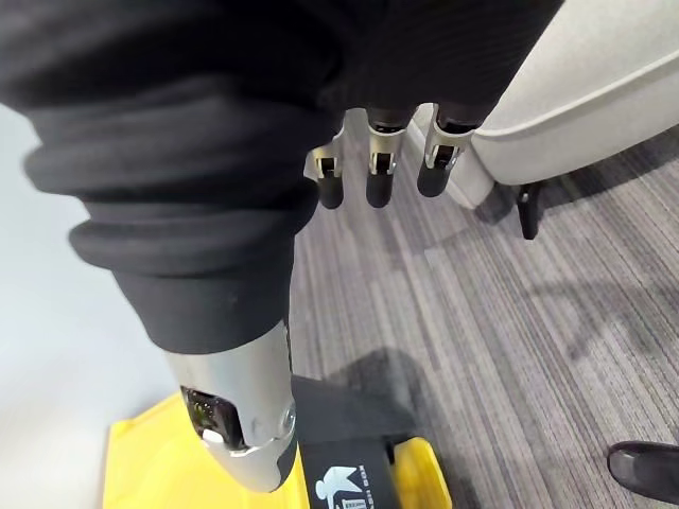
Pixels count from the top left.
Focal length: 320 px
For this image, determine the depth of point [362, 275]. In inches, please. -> 31.7 inches
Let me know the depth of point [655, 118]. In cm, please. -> 33.5 centimetres
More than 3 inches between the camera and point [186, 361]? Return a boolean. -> false
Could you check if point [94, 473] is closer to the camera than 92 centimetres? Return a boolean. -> true
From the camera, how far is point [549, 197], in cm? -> 60.7 centimetres
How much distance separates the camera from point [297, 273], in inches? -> 37.4 inches
